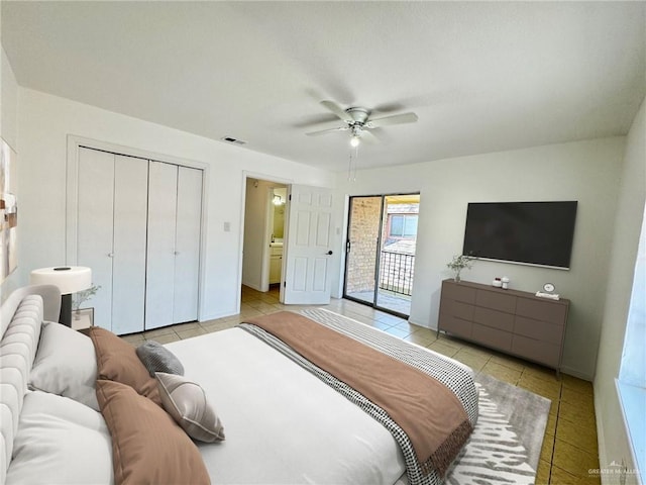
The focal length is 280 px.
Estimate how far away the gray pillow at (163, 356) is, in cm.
139.2
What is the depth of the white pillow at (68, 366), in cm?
112.7
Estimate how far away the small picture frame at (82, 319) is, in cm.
239.6
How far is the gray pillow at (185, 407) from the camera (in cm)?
106.0
